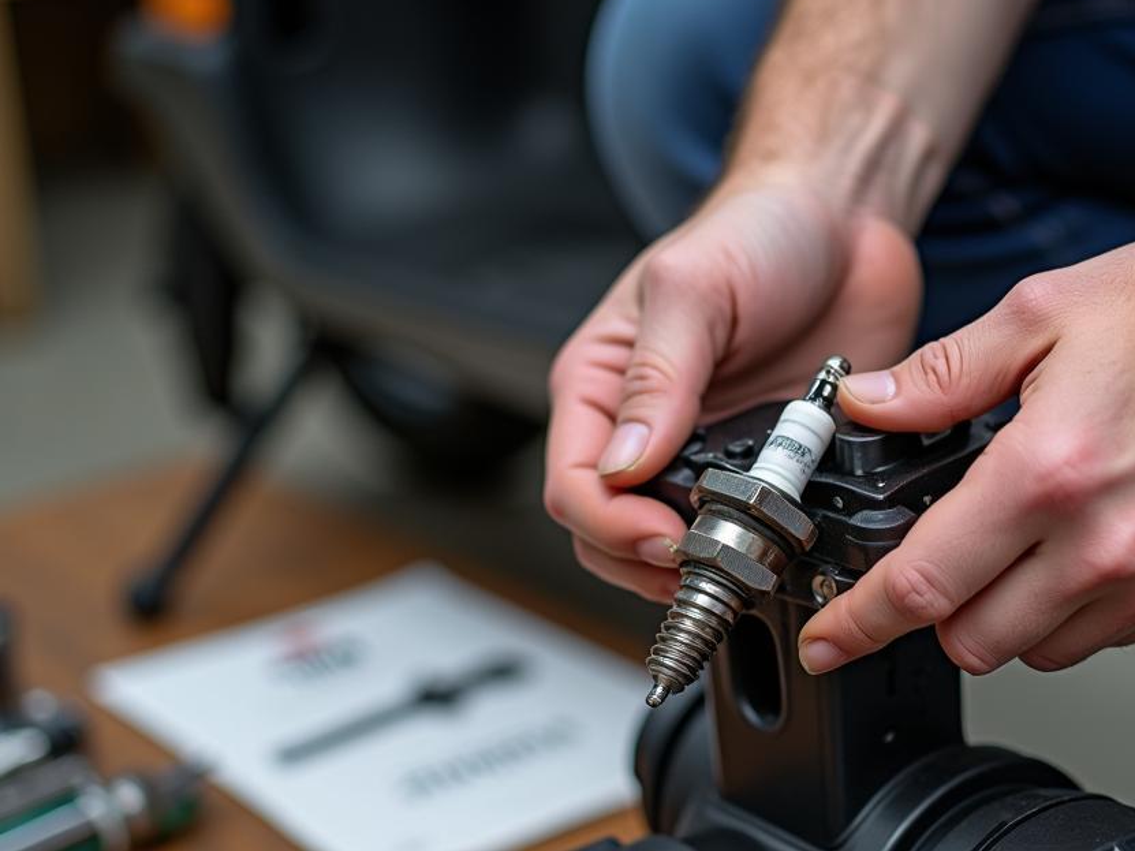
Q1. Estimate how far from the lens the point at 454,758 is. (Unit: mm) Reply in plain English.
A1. The point at 454,758 lies at roughly 951 mm from the camera.

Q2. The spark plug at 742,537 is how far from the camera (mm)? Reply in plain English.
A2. The image puts the spark plug at 742,537 at a depth of 616 mm.

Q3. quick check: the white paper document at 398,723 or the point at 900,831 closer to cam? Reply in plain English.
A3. Between the white paper document at 398,723 and the point at 900,831, the one that comes first in depth is the point at 900,831.

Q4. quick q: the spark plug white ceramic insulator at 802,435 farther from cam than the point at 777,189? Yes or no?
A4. no

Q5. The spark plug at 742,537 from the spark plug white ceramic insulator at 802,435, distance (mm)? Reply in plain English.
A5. Straight-line distance, the spark plug at 742,537 to the spark plug white ceramic insulator at 802,435: 29 mm.

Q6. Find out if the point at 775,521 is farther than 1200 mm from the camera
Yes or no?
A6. no

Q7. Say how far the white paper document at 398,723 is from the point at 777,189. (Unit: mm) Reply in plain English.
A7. The actual distance between the white paper document at 398,723 and the point at 777,189 is close to 308 mm.

